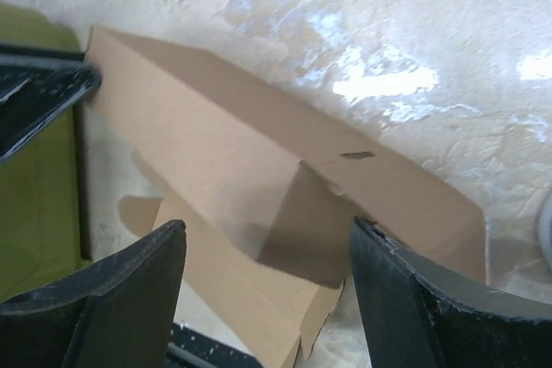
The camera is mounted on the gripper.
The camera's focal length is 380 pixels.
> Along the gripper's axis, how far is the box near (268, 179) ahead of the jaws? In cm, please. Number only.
1.7
